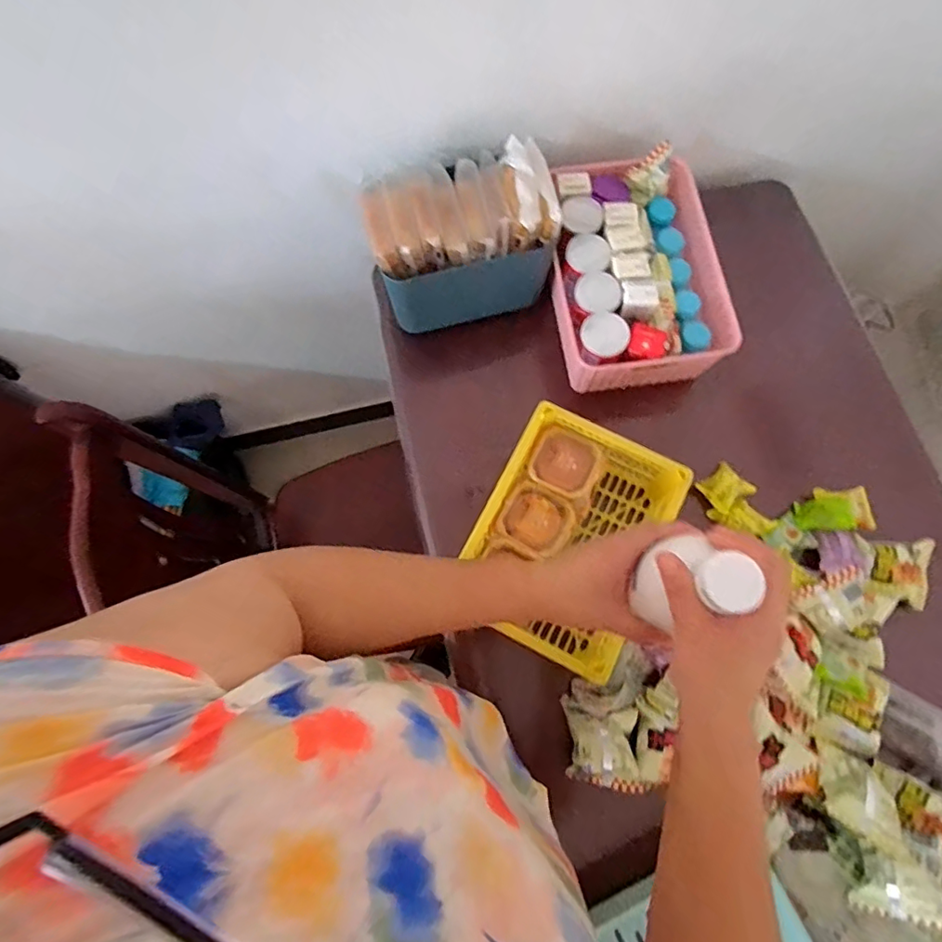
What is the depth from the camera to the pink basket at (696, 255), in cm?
82.6
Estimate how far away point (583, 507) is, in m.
0.68
